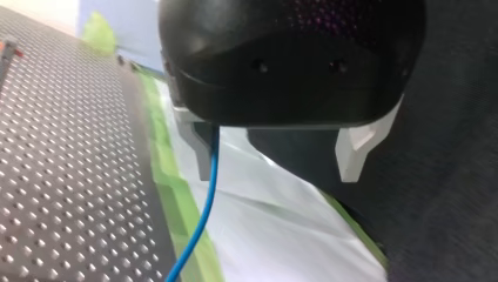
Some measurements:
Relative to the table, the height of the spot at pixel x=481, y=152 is 10 inches.
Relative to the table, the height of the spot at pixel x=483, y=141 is 10 inches.
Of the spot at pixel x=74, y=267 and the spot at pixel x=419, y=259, the spot at pixel x=74, y=267 is lower.
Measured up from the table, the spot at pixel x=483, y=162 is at 9 inches.
